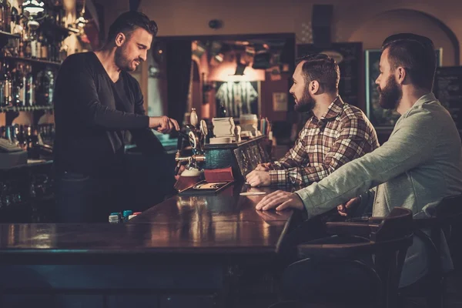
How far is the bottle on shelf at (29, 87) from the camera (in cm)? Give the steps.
Opposite edges: (30, 64), (29, 106)
Real size ≈ 38.4 cm
Size in the image = √((30 - 29)² + (106 - 64)²) = 42 px
Focal length ≈ 660 px
Depth = focal length × real size / size in the image = 660 × 38.4 / 42 = 603.4 cm
